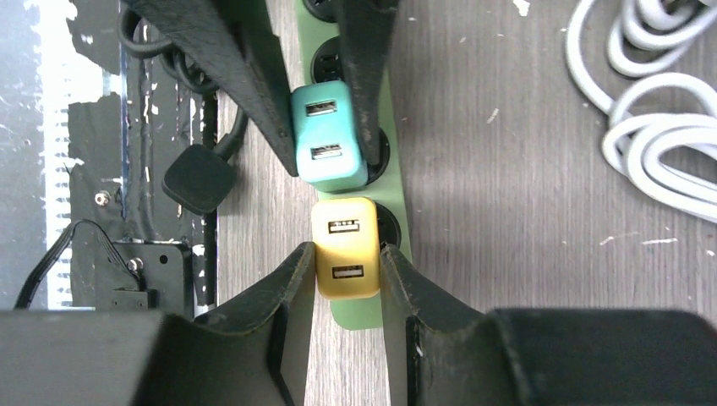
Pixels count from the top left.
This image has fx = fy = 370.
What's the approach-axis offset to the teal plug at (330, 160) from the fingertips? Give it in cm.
Still 2.6 centimeters.

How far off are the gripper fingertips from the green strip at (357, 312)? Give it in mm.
I estimate 53 millimeters.

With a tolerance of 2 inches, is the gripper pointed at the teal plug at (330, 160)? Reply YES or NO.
YES

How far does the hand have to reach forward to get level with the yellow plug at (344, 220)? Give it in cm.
About 0.6 centimeters along the axis.

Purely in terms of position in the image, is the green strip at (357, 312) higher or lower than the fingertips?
The green strip at (357, 312) is lower in the image.

